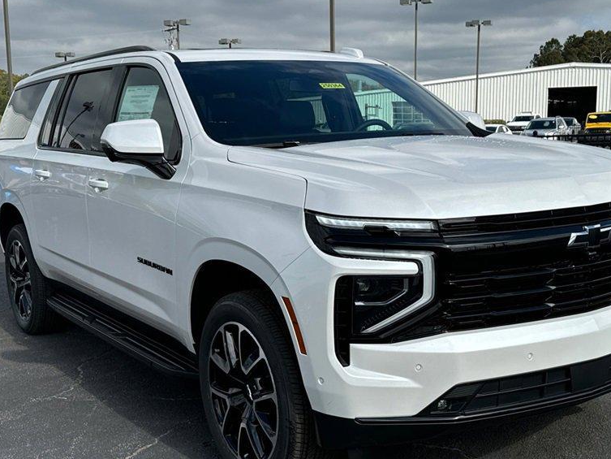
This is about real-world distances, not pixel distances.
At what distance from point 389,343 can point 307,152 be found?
3.54 feet

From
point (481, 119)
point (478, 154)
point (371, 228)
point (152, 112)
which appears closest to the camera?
point (371, 228)

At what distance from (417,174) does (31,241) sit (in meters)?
3.82

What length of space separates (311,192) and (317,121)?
138 centimetres

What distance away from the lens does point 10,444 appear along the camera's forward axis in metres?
4.08

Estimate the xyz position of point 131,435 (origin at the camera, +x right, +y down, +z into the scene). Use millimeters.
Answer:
(-922, 1095, 4153)

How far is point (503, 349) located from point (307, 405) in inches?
31.2

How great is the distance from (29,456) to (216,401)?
1.05 meters

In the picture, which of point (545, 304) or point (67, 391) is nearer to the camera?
point (545, 304)

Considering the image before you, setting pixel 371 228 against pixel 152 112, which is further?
pixel 152 112

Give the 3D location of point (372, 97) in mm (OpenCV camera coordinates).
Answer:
(417, -818, 4841)

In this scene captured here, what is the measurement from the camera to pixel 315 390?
9.68 feet

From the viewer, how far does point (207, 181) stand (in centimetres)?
364

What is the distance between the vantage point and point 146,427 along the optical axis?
4.26m

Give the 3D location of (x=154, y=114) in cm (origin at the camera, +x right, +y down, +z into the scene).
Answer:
(-82, -62, 432)

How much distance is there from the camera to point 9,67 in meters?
31.2

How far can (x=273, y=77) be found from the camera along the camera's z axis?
4.45 m

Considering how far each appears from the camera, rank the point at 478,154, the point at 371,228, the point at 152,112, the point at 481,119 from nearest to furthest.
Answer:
the point at 371,228
the point at 478,154
the point at 152,112
the point at 481,119

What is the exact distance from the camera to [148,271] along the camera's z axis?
13.6 feet

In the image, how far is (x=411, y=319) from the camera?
9.24 ft

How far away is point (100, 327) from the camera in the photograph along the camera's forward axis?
4.78m

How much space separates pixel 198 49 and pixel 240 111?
791 mm

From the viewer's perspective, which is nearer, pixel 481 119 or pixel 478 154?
pixel 478 154
